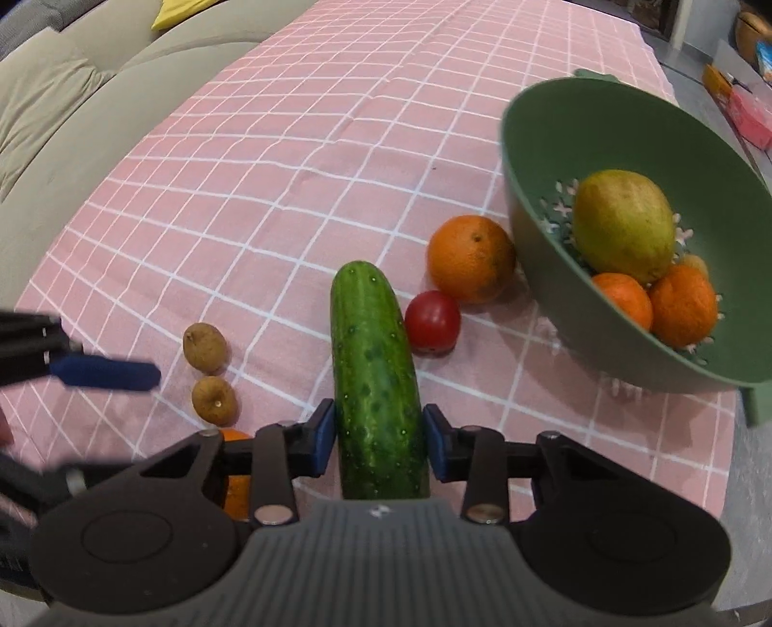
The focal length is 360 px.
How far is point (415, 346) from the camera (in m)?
0.176
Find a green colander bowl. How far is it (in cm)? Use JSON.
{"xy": [545, 159], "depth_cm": 19.1}
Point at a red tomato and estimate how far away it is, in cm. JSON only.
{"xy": [432, 319], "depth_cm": 17.0}
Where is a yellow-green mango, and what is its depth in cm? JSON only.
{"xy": [625, 227], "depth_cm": 14.4}
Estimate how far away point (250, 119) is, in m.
0.310
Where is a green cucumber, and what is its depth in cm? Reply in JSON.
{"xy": [374, 367], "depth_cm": 13.7}
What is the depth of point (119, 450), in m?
0.181
